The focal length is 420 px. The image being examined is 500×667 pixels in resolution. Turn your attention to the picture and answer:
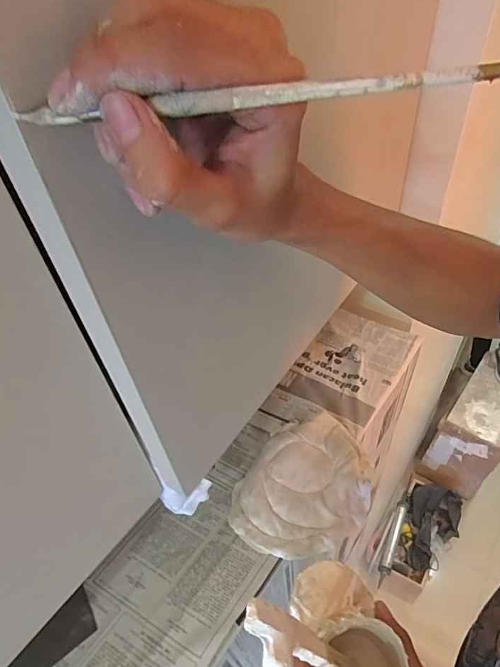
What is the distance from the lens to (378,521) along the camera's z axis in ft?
6.77

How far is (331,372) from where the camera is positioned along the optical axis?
60.2 centimetres

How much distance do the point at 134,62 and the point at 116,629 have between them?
43.5cm

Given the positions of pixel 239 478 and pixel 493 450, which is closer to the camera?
pixel 239 478

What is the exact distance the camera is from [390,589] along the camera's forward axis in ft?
5.77

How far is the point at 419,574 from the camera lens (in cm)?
178.5

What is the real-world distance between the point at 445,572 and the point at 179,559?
2019mm

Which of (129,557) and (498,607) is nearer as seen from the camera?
(498,607)

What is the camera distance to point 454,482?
216.7cm

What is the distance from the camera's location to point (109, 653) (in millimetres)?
362

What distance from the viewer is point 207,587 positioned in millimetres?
386

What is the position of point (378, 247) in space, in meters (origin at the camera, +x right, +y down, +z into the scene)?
(0.087, -0.052, 0.285)

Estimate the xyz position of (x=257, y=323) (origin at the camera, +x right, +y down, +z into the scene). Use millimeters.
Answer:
(12, -2, 441)

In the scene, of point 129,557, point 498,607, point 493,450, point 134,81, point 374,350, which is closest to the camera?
point 134,81

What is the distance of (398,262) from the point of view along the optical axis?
297mm

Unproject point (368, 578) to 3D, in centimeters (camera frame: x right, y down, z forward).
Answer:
(56.5, 118.5, 176.9)

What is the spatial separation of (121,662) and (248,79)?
442mm

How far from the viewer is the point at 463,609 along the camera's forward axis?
1718 mm

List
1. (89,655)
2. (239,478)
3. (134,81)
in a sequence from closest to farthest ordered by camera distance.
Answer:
(134,81)
(89,655)
(239,478)

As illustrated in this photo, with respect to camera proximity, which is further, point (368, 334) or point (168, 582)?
point (368, 334)

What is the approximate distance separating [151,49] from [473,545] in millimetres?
2494

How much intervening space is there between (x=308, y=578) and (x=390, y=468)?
2285 mm

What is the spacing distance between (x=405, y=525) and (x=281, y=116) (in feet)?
7.29
